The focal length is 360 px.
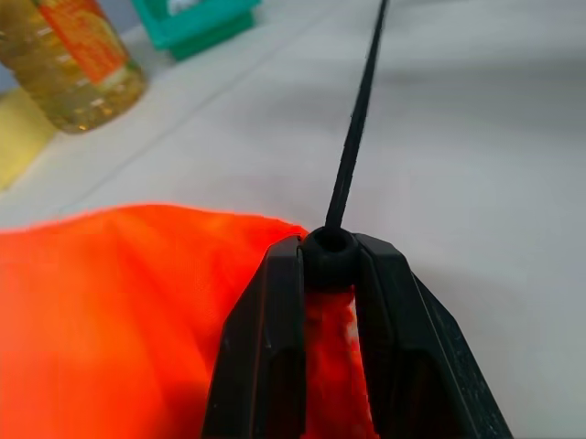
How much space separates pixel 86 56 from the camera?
0.306 metres

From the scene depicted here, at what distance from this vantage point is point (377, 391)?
7.0cm

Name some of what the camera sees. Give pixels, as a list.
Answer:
- black cord stopper (328, 252)

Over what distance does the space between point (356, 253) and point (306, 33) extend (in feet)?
0.994

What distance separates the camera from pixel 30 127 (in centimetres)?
33.4

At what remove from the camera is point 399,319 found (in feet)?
0.211

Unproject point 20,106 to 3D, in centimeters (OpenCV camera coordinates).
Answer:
(-25.2, -10.7, 32.9)

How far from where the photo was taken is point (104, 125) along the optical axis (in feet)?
1.094

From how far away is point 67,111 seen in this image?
1.069ft

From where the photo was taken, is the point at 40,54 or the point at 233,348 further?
the point at 40,54

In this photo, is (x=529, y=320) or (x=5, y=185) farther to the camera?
(x=5, y=185)

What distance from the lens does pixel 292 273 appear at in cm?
7.5

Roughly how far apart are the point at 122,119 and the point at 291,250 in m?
0.308

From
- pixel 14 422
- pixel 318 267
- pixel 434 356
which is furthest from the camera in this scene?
pixel 14 422

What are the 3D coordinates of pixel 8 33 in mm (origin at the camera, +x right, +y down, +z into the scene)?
(-226, -150, 282)

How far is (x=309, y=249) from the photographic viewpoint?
0.289 ft

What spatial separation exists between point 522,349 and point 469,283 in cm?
2.4

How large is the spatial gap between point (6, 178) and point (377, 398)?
36.1 cm
